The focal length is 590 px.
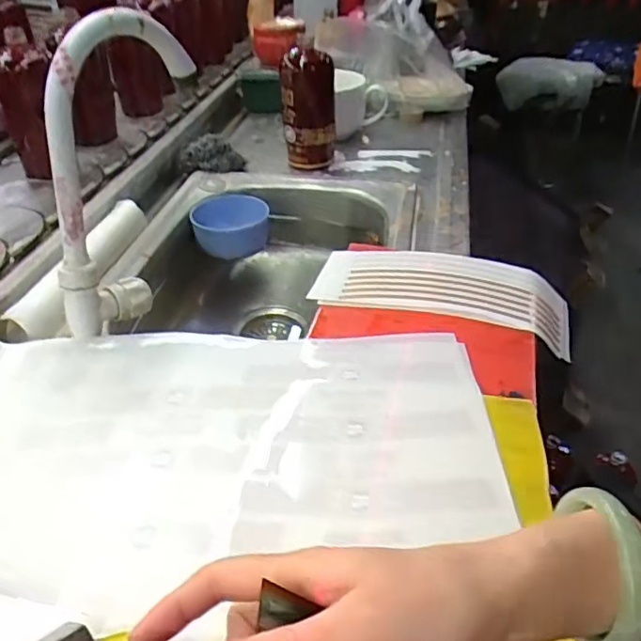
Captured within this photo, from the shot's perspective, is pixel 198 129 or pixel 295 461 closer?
pixel 295 461

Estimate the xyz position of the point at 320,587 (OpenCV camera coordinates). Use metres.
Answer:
(0.000, 0.111, 0.243)

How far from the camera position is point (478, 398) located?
49.5 centimetres

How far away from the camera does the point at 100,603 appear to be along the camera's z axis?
0.366 m

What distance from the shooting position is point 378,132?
1.055 metres

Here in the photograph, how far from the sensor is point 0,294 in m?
0.594

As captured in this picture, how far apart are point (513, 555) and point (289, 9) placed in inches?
61.82

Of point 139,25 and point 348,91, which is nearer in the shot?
point 139,25

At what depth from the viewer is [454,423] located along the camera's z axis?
47.6 cm

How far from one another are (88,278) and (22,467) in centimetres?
17.2

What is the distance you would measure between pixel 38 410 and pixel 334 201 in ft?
1.725

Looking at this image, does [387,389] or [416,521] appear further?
[387,389]

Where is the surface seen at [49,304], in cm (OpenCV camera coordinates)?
(-26.1, -1.6, 56.2)

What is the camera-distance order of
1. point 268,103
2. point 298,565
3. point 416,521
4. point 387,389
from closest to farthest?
1. point 298,565
2. point 416,521
3. point 387,389
4. point 268,103

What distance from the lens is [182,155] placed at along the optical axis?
924mm

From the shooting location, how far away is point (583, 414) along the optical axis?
1.380m

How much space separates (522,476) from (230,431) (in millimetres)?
228

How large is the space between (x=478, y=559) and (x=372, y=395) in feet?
0.876

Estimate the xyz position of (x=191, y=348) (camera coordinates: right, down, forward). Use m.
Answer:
(-0.124, 0.027, 0.562)

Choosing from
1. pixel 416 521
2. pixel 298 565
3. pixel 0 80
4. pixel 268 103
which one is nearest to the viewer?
pixel 298 565

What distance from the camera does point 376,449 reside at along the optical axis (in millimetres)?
456

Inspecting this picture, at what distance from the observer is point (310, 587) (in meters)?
0.244

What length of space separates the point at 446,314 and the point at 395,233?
0.199 m
